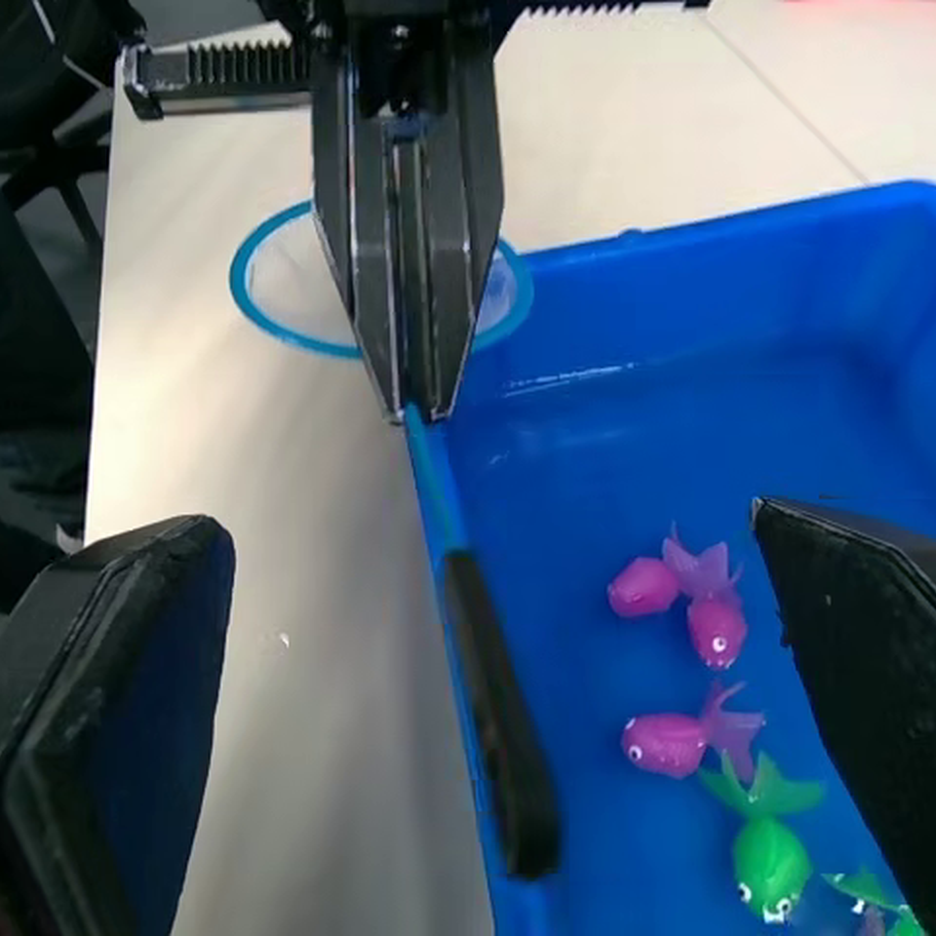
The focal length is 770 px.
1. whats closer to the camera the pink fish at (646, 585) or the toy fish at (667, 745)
The toy fish is closest.
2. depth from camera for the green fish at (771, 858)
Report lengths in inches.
Roughly 7.5 in.
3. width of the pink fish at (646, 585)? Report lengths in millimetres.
That'd be about 22 mm.
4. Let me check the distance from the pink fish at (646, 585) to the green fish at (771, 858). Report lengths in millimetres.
Best guess: 83 mm.
